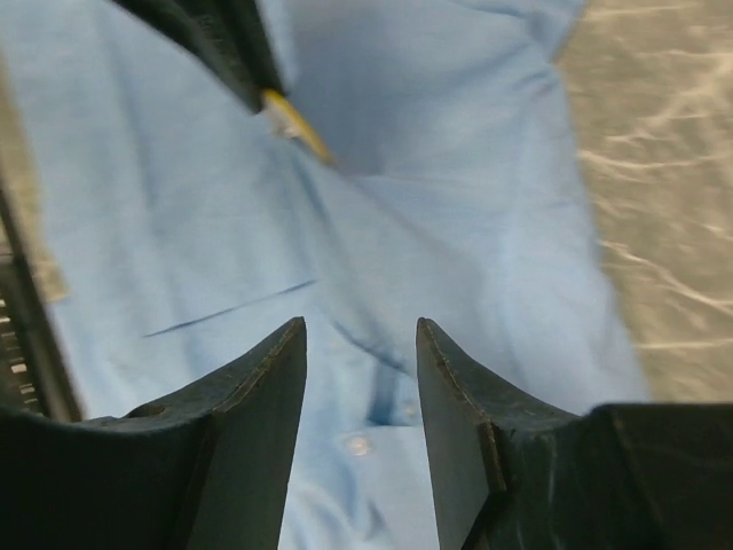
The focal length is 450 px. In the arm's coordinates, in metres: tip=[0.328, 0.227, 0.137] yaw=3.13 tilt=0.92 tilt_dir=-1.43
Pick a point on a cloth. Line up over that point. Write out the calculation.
Cloth: pixel (199, 232)
Where the gripper would land: (404, 311)
Offset right in the image ≈ -0.129 m
Offset up in the image ≈ 0.048 m
Image right, in the arm's axes = (cos(yaw), sin(yaw)) = (cos(3.13), sin(3.13)) = (-1.000, 0.012)
Image up, in the arm's axes = (-sin(yaw), cos(yaw)) = (-0.012, -1.000)
Move = offset right × image right + offset up × image up = -0.129 × (-1.000, 0.012) + 0.048 × (-0.012, -1.000) = (0.128, -0.050) m
Goal = tip + move = (0.328, 0.227) + (0.128, -0.050) = (0.456, 0.177) m
Distance to move = √(0.128² + (-0.050)²) = 0.137 m
Lined up before the move (within 0.02 m)? 0.137 ≥ 0.02, so no
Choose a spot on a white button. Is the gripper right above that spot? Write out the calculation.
White button: pixel (360, 446)
Where the gripper would land: (404, 311)
Offset right in the image ≈ -0.022 m
Offset up in the image ≈ -0.071 m
Image right, in the arm's axes = (cos(yaw), sin(yaw)) = (cos(3.13), sin(3.13)) = (-1.000, 0.012)
Image up, in the arm's axes = (-sin(yaw), cos(yaw)) = (-0.012, -1.000)
Move = offset right × image right + offset up × image up = -0.022 × (-1.000, 0.012) + (-0.071) × (-0.012, -1.000) = (0.023, 0.071) m
Goal = tip + move = (0.328, 0.227) + (0.023, 0.071) = (0.351, 0.298) m
Distance to move = √(0.023² + 0.071²) = 0.075 m
Lined up (within 0.02 m)? 0.075 ≥ 0.02, so no
